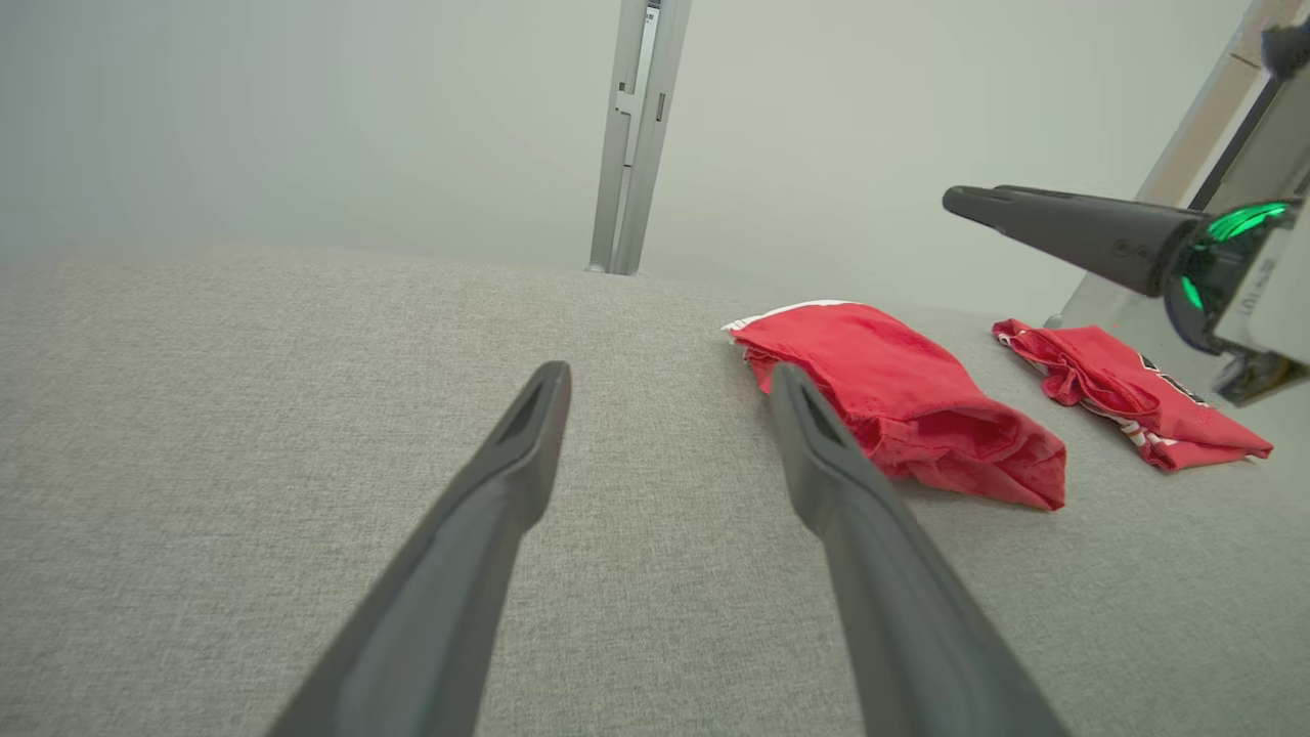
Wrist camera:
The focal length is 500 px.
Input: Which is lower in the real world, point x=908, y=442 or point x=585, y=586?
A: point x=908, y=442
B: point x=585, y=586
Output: B: point x=585, y=586
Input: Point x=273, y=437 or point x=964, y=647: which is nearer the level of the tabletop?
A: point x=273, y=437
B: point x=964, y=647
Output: A: point x=273, y=437
